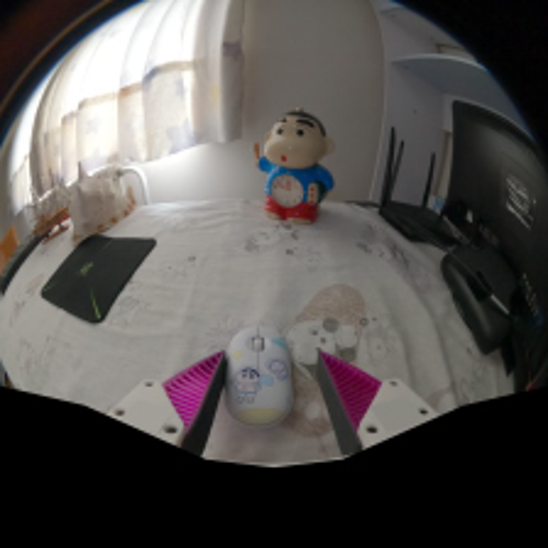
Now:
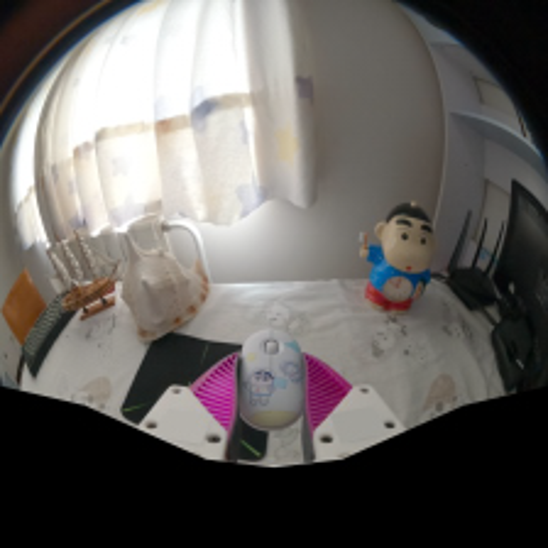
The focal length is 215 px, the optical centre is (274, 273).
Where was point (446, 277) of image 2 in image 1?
[379, 207]
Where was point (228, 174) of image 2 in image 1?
[161, 119]
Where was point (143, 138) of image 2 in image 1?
[112, 104]
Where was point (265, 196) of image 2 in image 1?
[199, 140]
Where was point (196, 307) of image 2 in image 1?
[118, 219]
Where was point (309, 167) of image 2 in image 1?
[229, 108]
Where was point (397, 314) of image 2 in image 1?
[294, 222]
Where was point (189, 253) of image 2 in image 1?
[138, 195]
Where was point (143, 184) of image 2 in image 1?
[108, 139]
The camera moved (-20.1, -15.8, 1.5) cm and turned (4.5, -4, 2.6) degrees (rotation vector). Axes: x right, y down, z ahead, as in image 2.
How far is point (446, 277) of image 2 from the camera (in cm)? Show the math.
Match in image 1: (379, 207)
Lens distortion: too large to triangulate
Depth by eye ≈ 45.4 cm
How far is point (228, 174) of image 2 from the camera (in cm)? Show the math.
Match in image 1: (161, 119)
Lens distortion: too large to triangulate
Depth by eye ≈ 45.4 cm
